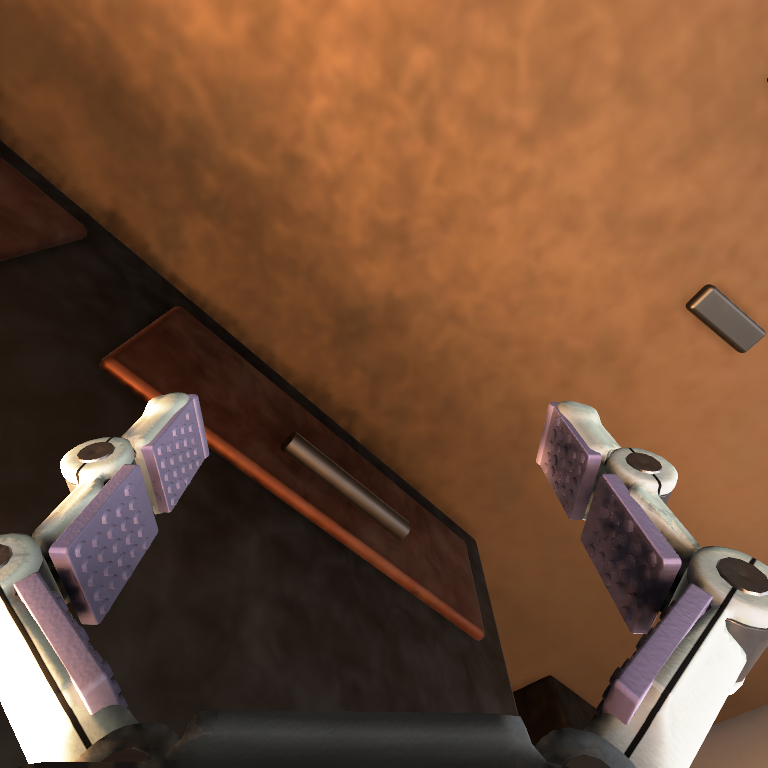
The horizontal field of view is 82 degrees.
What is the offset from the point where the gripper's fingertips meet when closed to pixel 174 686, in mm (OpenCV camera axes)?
(-182, 254, 249)

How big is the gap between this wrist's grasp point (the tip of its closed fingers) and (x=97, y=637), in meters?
0.39

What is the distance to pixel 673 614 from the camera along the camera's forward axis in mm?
72

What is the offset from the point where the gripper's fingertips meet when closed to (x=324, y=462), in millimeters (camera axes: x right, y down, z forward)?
(-89, 108, 541)

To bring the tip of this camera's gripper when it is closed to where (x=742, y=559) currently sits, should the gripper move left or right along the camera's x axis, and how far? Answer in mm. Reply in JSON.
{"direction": "right", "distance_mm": 69}

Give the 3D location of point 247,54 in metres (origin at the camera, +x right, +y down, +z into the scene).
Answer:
(-0.216, -0.521, 0.694)

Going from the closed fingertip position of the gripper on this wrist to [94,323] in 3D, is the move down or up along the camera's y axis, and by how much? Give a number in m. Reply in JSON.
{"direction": "up", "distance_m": 0.095}

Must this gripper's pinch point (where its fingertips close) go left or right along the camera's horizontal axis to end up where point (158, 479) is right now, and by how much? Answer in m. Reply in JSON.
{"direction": "left", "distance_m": 0.055}

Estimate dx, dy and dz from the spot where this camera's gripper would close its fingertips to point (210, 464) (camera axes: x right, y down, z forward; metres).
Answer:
(-0.230, 0.095, 0.450)

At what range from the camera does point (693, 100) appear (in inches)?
28.48

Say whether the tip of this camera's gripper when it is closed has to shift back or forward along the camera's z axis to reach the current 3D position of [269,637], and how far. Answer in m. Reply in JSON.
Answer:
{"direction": "forward", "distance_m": 0.351}

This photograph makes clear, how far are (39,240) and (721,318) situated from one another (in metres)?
1.17

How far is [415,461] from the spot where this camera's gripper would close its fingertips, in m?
0.94

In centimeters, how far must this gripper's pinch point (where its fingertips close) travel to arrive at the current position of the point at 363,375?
81.7

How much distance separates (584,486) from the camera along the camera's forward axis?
0.374 ft

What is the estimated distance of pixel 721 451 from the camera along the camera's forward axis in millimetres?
1050

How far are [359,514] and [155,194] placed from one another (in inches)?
26.51

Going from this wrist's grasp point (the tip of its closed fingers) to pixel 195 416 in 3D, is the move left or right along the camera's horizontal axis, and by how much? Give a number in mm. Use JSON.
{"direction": "left", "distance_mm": 54}

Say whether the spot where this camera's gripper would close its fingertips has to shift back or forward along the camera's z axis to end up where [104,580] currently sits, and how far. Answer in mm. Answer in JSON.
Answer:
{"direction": "back", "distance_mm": 48}

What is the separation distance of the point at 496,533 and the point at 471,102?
98.6 cm
